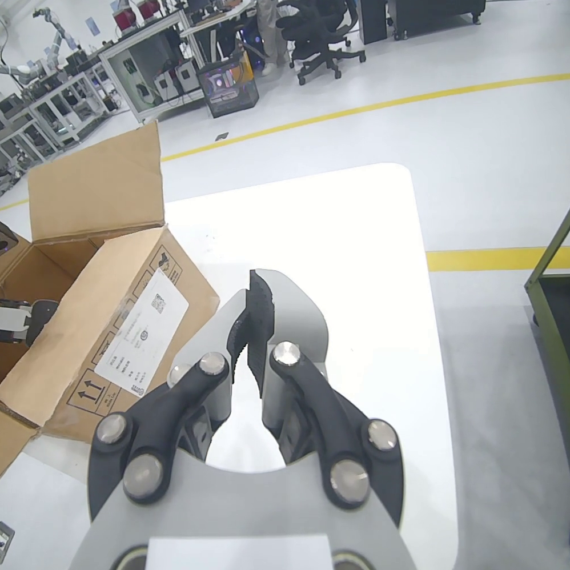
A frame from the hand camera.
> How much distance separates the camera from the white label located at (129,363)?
around 28.2 cm
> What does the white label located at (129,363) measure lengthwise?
around 12.7 cm
